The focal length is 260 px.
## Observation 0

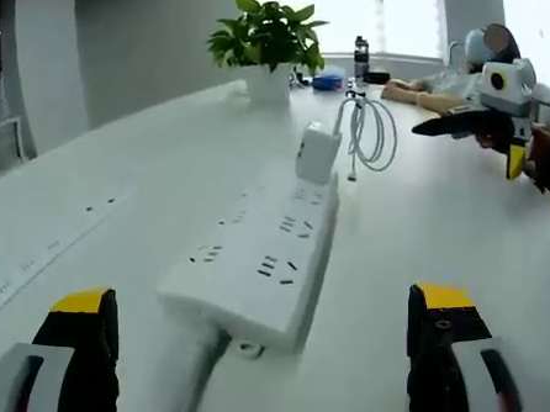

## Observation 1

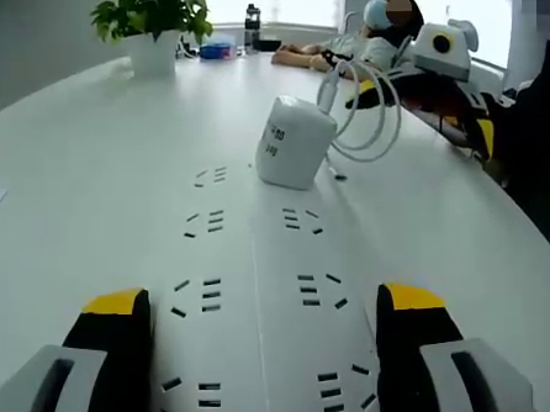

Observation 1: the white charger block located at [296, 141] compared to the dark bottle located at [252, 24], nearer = white charger block
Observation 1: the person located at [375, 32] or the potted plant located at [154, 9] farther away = person
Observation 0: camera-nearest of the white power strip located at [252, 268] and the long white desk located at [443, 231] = white power strip
